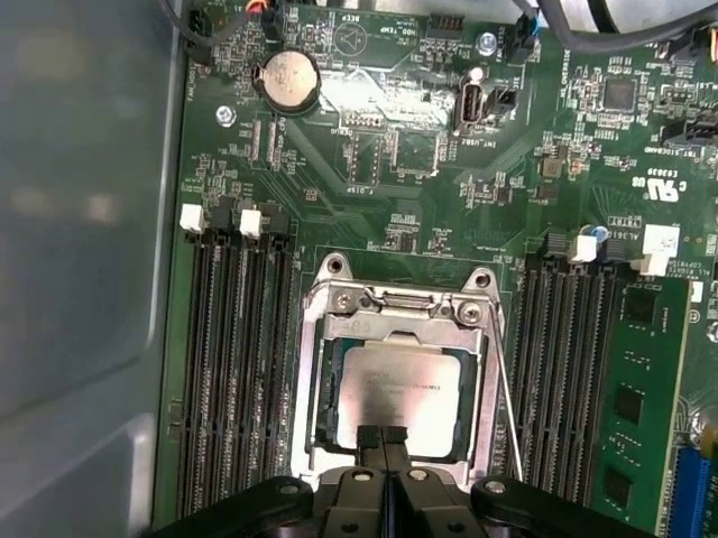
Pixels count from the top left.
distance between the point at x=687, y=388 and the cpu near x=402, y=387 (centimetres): 11.1
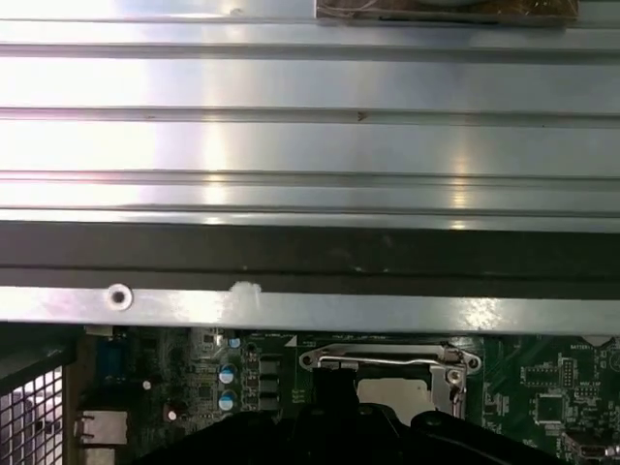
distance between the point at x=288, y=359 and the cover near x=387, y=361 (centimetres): 5.6
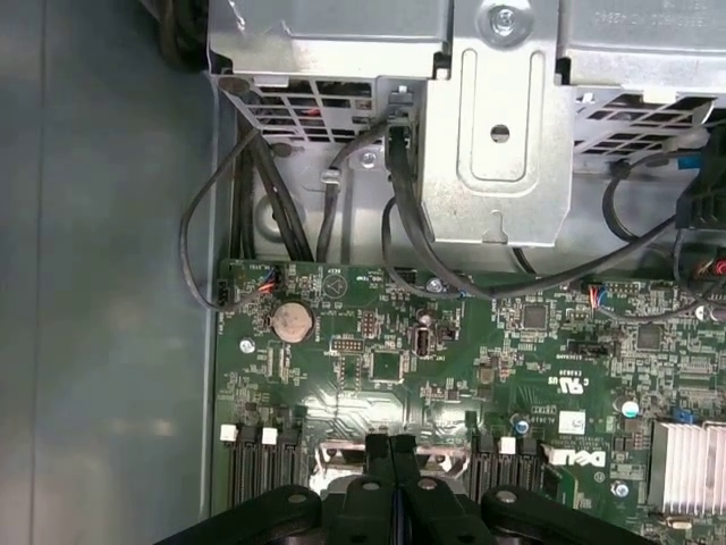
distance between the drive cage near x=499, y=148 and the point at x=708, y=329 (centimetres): 16.8
